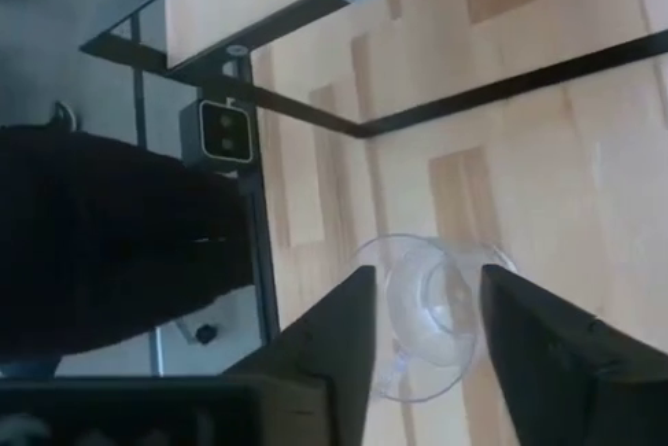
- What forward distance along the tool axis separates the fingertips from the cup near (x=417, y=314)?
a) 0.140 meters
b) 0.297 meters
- a
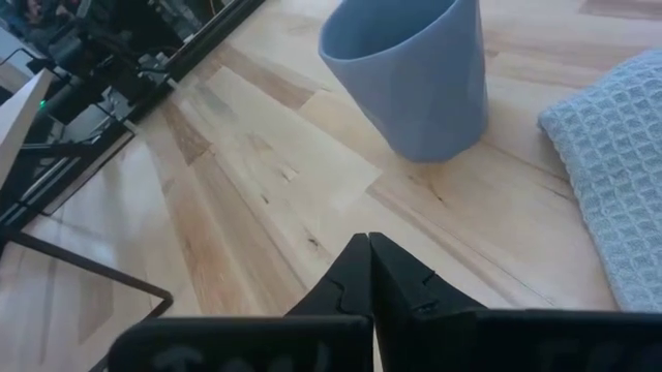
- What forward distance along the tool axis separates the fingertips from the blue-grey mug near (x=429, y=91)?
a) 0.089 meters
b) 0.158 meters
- a
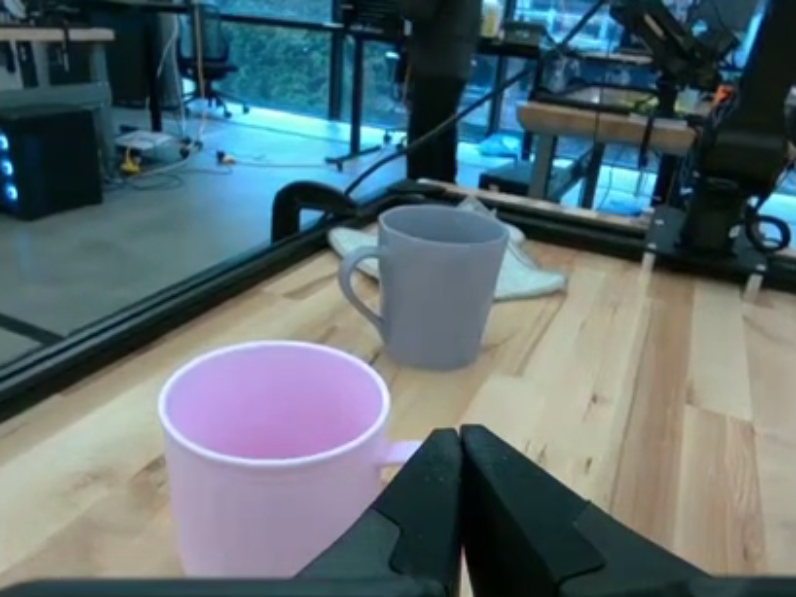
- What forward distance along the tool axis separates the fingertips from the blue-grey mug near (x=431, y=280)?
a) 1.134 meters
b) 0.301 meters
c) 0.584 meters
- b
